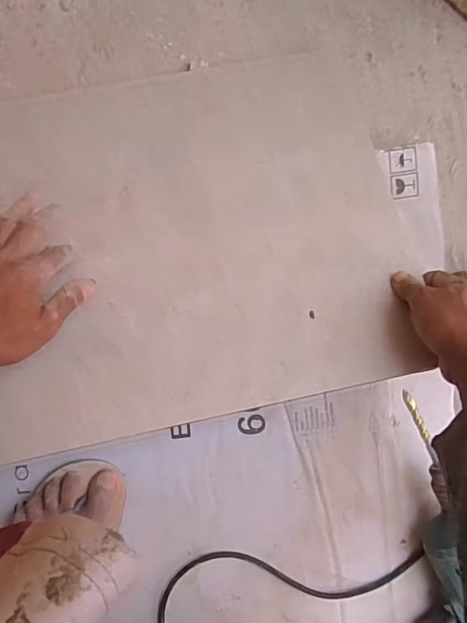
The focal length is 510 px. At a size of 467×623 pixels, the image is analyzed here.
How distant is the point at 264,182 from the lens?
0.55m

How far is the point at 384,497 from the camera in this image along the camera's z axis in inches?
22.85

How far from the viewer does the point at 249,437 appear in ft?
1.88

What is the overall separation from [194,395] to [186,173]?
0.786 ft

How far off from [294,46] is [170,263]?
0.32 m

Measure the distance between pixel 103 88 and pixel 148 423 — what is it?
0.39 m

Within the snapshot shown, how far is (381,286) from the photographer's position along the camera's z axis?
1.691 feet

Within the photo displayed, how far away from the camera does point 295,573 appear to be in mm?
562

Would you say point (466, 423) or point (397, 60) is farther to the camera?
point (397, 60)

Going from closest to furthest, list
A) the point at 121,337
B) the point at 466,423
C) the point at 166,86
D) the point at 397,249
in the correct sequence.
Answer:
the point at 466,423 → the point at 121,337 → the point at 397,249 → the point at 166,86

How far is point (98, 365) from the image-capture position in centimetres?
47.1

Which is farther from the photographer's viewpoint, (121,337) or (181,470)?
(181,470)

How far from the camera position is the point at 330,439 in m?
0.59

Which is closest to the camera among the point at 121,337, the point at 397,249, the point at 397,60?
the point at 121,337

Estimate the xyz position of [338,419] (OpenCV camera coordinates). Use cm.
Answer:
(12.0, 12.7, 59.0)

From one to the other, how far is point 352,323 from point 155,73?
14.46 inches

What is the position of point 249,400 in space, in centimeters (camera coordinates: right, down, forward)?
(1.5, 8.4, 46.9)

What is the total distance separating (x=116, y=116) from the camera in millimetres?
581

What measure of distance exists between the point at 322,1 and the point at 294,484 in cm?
57.3

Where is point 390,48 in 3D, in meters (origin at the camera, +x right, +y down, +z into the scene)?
(0.189, -0.315, 0.660)

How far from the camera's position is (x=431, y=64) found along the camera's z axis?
665mm

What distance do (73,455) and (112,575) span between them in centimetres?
39.7

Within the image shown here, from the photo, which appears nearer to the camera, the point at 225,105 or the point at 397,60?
the point at 225,105
